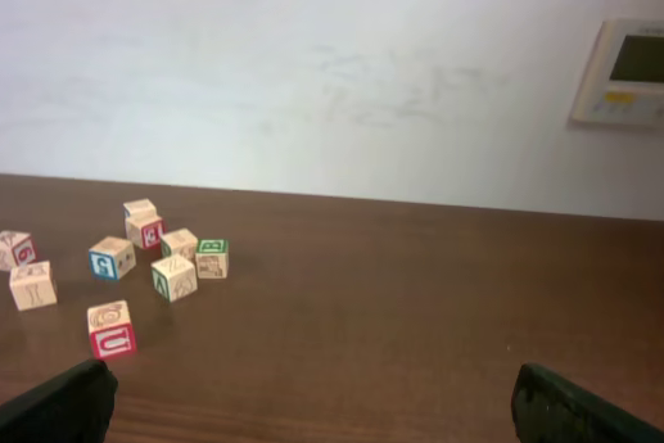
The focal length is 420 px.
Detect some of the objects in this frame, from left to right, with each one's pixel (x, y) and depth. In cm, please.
1. wooden alphabet block: [32, 286], 36.8 cm
2. wooden alphabet block: [111, 258], 41.1 cm
3. wooden alphabet block: [111, 331], 32.2 cm
4. wooden alphabet block: [138, 208], 49.9 cm
5. wooden alphabet block: [145, 233], 47.1 cm
6. wooden alphabet block: [174, 276], 38.9 cm
7. wooden alphabet block: [183, 242], 43.9 cm
8. wooden alphabet block: [211, 254], 42.3 cm

